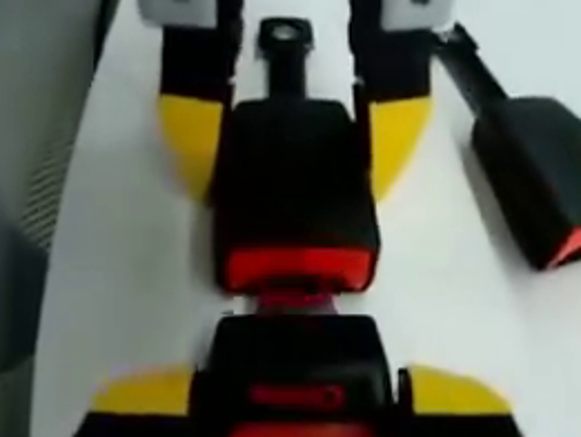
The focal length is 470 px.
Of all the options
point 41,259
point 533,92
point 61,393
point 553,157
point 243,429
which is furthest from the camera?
point 533,92

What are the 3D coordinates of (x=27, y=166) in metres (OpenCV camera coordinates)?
(-0.117, -0.021, 0.187)

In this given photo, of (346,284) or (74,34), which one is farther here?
(74,34)

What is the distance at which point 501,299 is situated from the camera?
15.8cm

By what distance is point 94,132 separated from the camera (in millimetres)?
197

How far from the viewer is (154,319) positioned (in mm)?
151

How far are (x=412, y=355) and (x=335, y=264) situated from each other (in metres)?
0.042

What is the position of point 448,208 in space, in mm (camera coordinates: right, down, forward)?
(63, -3, 180)

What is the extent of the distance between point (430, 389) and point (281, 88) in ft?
0.479

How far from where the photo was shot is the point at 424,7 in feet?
0.412

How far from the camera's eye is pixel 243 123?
167 millimetres

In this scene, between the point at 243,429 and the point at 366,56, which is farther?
the point at 366,56

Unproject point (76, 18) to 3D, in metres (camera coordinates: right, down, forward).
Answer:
(-0.124, -0.112, 0.235)

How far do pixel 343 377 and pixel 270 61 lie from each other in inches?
6.20

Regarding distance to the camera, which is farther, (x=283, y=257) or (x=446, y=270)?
(x=446, y=270)

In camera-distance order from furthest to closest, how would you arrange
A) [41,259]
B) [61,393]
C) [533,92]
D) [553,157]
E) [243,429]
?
[533,92] → [41,259] → [553,157] → [61,393] → [243,429]

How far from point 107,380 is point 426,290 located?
0.111 m

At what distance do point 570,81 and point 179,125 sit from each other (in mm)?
221

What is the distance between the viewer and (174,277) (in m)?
0.160

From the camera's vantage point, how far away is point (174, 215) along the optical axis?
0.175 meters

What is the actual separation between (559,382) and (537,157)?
84 millimetres

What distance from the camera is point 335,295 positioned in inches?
6.24

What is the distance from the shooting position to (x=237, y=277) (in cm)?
14.6
